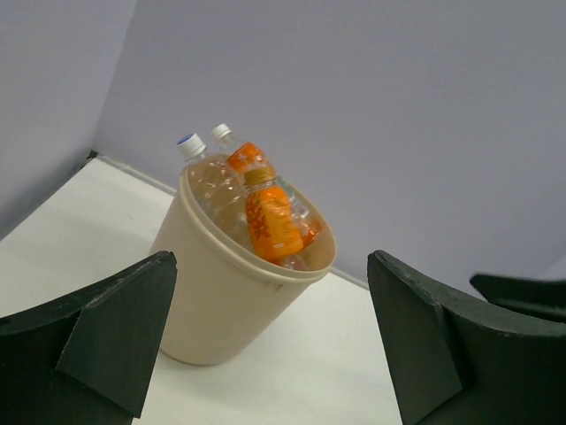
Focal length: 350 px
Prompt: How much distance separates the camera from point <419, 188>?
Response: About 84.4 cm

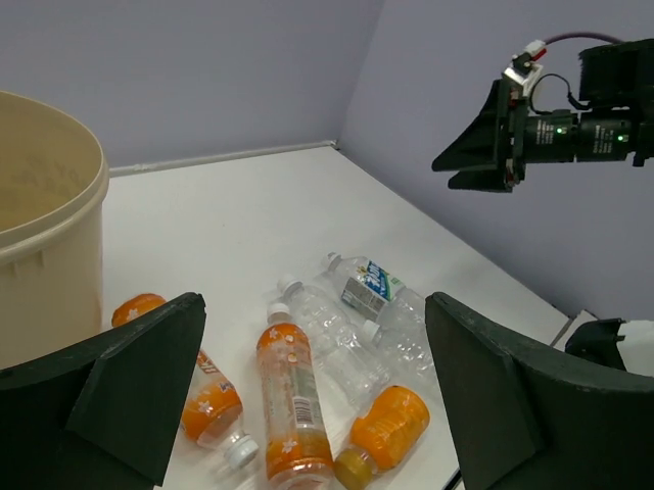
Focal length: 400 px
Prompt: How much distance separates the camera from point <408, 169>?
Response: About 101.0 cm

